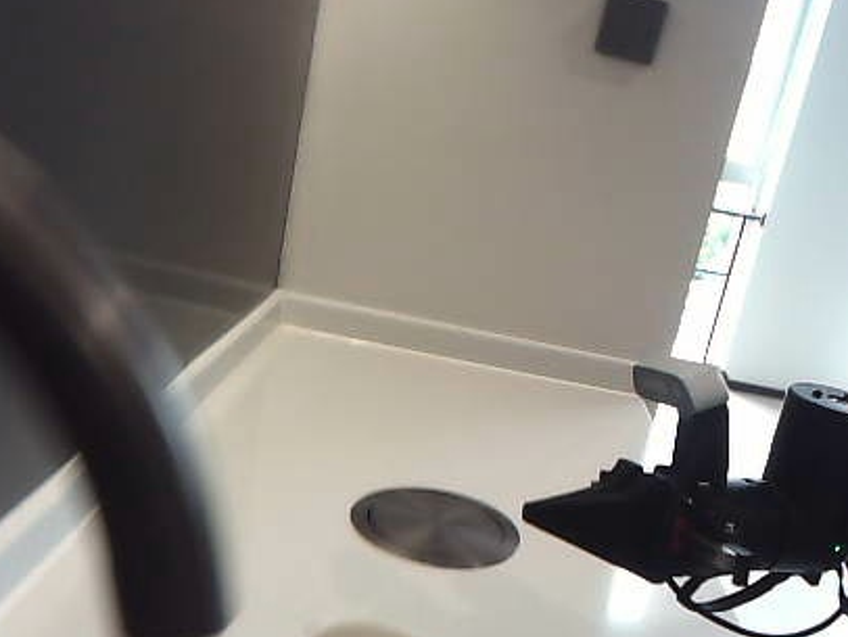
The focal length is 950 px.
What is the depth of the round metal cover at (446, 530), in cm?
91.0
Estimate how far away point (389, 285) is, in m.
1.366
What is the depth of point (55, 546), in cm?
73.6
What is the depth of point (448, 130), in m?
1.294
